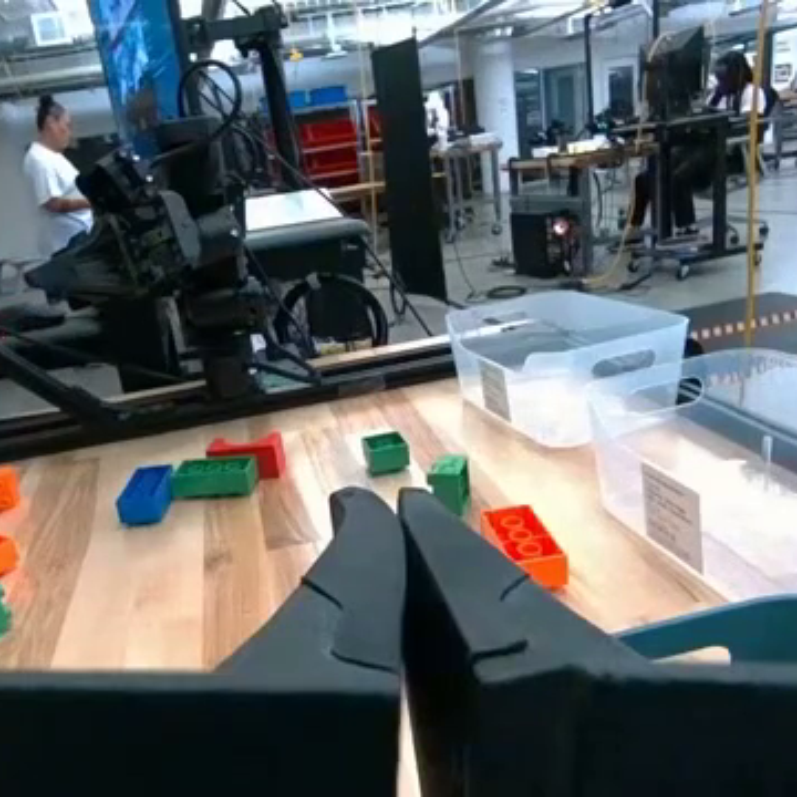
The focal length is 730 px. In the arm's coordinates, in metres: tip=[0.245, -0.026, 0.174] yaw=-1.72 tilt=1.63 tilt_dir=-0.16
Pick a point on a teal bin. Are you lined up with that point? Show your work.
Teal bin: at (793, 629)
Going straight down, the gripper lands: below the image
Error right in the image ≈ 0.136 m
Error up in the image ≈ 0.112 m
Image right, in the arm's axes = (cos(yaw), sin(yaw)) = (cos(-1.72), sin(-1.72)) = (-0.149, -0.989)
Image up, in the arm's axes = (-sin(yaw), cos(yaw)) = (0.989, -0.149)
Move = error right × image right + error up × image up = 0.136 × (-0.149, -0.989) + 0.112 × (0.989, -0.149) = (0.091, -0.151) m
Target = tip + move = (0.245, -0.026) + (0.091, -0.151) = (0.336, -0.177) m
Distance to move = √(0.091² + (-0.151)²) = 0.176 m
Lined up (within 0.02 m)? 0.176 ≥ 0.02, so no
